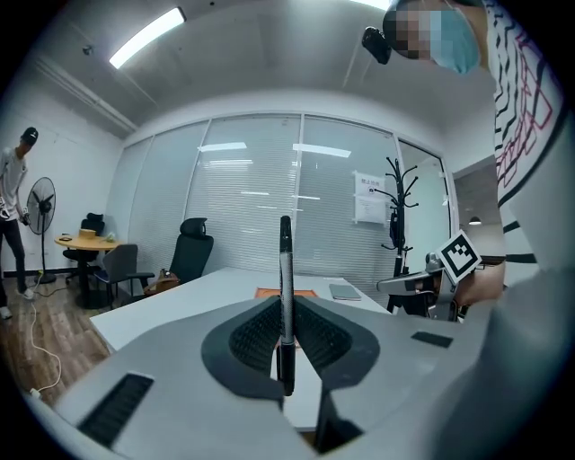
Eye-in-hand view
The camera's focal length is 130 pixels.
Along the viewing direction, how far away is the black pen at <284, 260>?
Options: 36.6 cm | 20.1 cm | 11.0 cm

11.0 cm

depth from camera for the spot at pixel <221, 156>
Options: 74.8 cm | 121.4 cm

121.4 cm

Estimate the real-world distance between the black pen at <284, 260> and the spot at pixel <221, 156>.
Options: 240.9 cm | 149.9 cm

149.9 cm

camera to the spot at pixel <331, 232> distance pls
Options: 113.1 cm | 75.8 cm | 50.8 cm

113.1 cm

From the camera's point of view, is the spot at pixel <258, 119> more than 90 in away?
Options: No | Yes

No

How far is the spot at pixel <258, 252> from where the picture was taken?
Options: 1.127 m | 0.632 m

1.127 m

